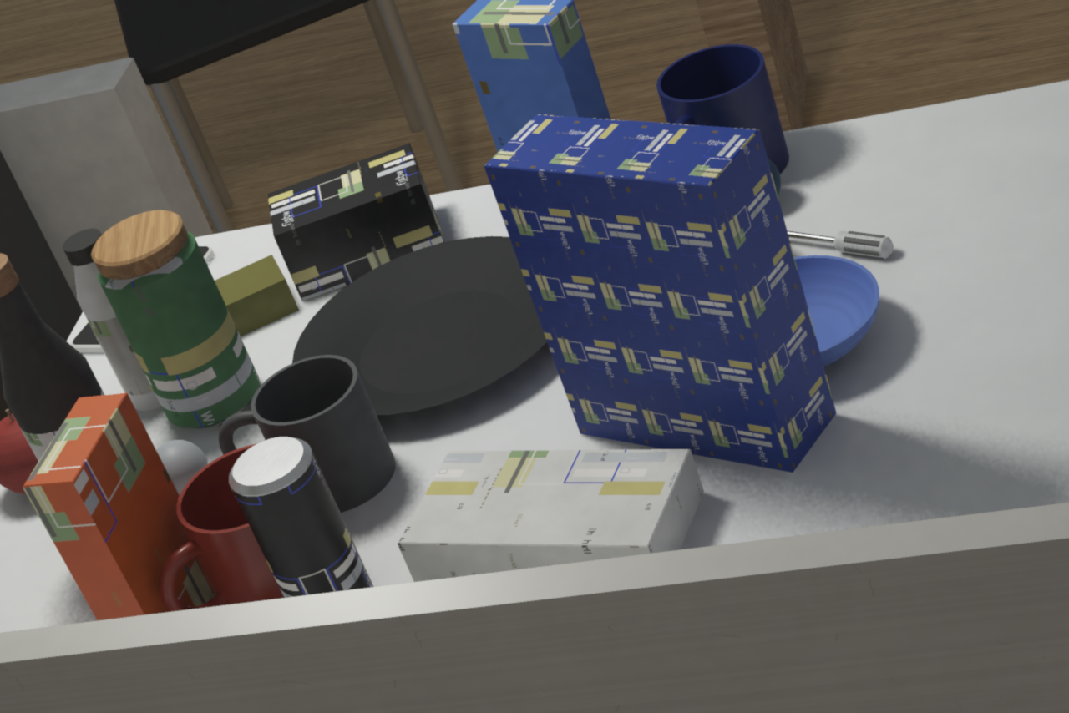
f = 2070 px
### Depth order question: does the jar near x=175, y=319 come after the can near x=296, y=519 going away from the camera?
[1] Yes
[2] No
1

### I want to know how far the box near x=666, y=285 is from the camera.
[1] 2.6m
[2] 1.3m
2

### Can you tell if point x=587, y=320 is more than 2m away from the camera?
[1] No
[2] Yes
1

### How far from point x=836, y=219 is the can near x=296, y=519?
[1] 0.3m
[2] 0.5m
2

### Distance from camera to point x=432, y=186: does it exceed 8m?
[1] No
[2] Yes
1

### How far does the camera sit from point x=836, y=219?
[1] 2.7m
[2] 1.5m
[3] 0.9m
[4] 4.7m
2

### Point x=741, y=315 is how far from the camera?
[1] 1.2m
[2] 0.8m
1

### Who is nearer to the camera, point x=597, y=327 or point x=944, y=103?
[1] point x=944, y=103
[2] point x=597, y=327
2

